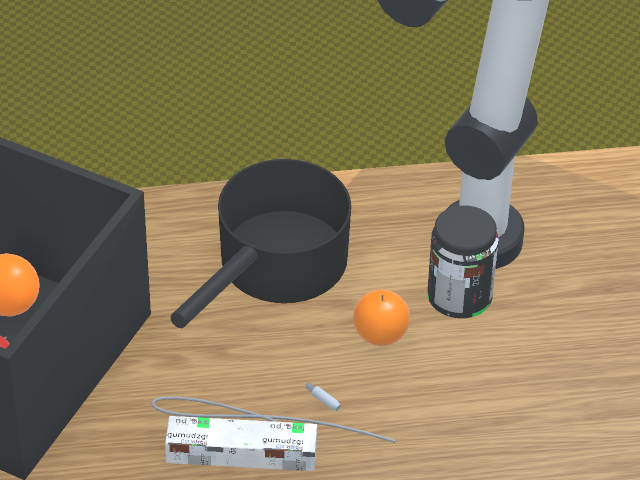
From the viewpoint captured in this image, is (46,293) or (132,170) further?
(132,170)

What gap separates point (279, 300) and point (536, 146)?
5.018 ft

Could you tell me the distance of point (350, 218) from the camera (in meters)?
2.872

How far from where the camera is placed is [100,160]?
4.257 m

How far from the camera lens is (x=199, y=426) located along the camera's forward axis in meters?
2.680

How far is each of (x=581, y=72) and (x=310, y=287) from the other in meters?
1.722

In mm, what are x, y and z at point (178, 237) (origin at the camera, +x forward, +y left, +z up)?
(2948, 186, 3)

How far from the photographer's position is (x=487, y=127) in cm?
275.3

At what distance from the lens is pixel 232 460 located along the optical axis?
105.37 inches

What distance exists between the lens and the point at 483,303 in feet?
9.329

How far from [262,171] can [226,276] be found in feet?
0.706

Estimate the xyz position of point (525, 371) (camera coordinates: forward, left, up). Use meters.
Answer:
(2.797, -0.256, -0.164)

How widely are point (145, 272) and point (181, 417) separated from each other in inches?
8.09

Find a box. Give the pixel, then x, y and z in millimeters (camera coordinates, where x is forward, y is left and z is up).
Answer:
[241,443], at (2663, 93, -241)

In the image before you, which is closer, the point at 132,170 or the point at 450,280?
the point at 450,280

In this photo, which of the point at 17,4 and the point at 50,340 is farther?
the point at 17,4

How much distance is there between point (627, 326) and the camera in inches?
112.25

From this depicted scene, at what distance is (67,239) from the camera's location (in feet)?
9.227
